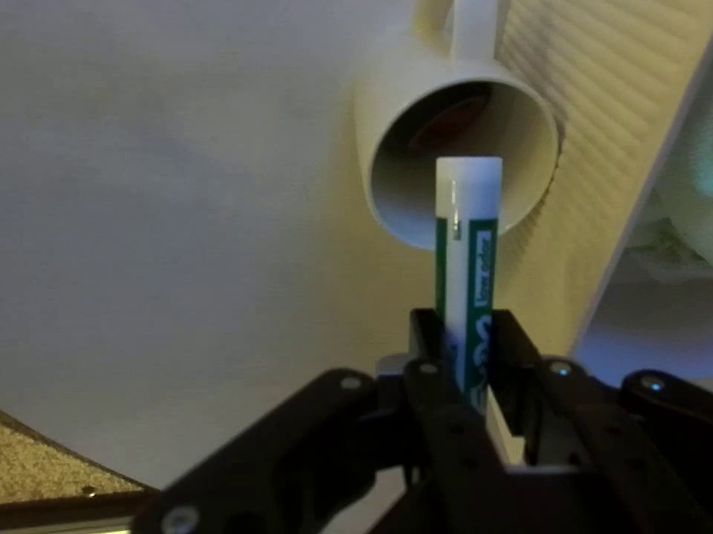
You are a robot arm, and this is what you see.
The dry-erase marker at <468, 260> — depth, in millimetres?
154

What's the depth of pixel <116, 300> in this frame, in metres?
0.380

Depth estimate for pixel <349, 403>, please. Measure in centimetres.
11.2

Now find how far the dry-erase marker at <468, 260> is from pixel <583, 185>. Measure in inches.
3.6

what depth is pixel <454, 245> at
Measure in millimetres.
155

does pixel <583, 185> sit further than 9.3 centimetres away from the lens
yes

